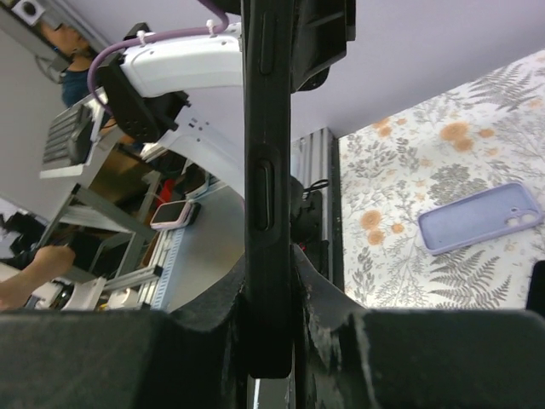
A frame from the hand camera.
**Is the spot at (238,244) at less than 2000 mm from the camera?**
Yes.

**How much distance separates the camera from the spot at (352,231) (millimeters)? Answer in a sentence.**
The image puts the spot at (352,231) at a depth of 610 mm.

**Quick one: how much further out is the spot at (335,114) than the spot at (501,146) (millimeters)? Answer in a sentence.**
Measured from the camera, the spot at (335,114) sits behind the spot at (501,146) by 286 mm.

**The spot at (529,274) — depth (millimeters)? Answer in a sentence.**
From the viewpoint of this photo, the spot at (529,274) is 410 mm away.

